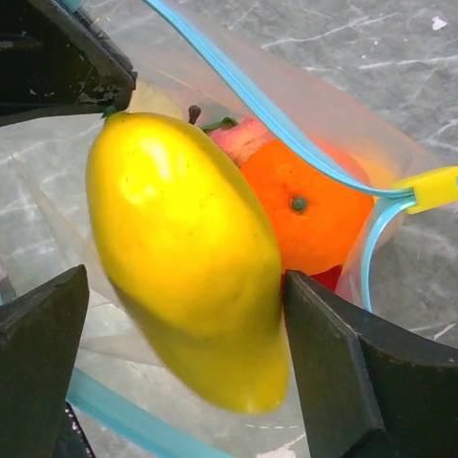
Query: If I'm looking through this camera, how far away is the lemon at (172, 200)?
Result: 0.123 metres
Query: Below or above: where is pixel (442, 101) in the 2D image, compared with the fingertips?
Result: Above
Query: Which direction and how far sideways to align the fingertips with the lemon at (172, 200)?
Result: Left by 0.003 metres
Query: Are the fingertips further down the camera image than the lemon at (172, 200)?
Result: Yes
